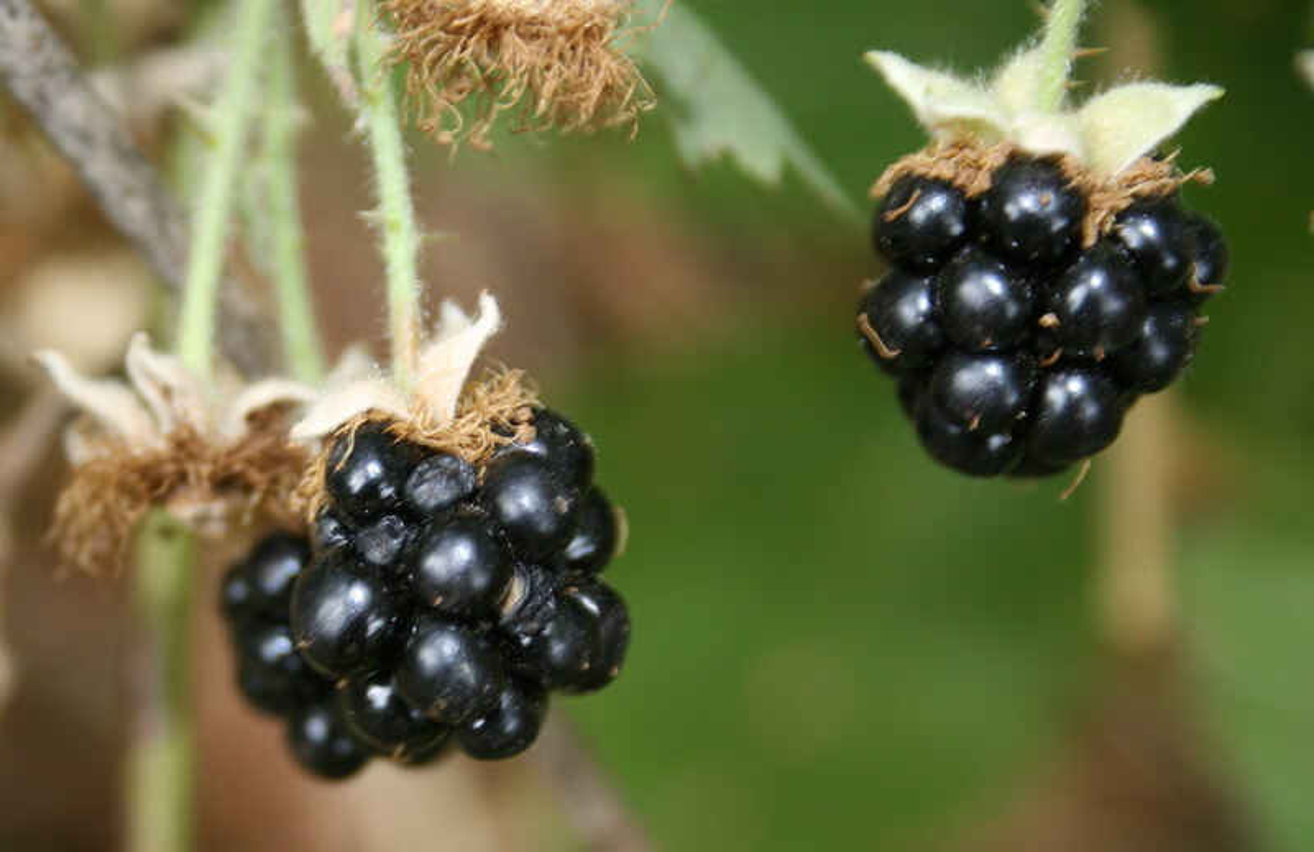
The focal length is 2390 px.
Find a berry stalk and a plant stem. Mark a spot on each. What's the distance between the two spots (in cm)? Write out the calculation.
Berry stalk: at (391, 201), depth ≈ 11.5 cm
Plant stem: at (288, 210), depth ≈ 13.4 cm
Gap in the image plane ≈ 0.8 cm
Depth gap = 13.4 − 11.5 = 1.9 cm
Total distance = √(gap in the image plane² + depth gap²) = √(0.8² + 1.9²) = 2.1 cm
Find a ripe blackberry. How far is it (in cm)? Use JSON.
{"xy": [1035, 258], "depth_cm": 11.2}
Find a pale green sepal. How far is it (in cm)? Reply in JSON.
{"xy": [1137, 120], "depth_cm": 11.5}
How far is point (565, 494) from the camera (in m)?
0.108
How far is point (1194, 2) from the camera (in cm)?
16.9
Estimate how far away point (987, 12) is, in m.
0.177
